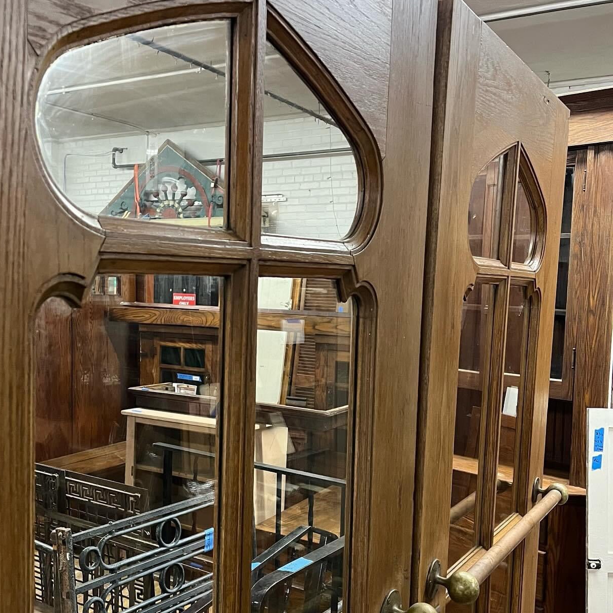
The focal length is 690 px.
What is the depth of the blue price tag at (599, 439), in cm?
230.1
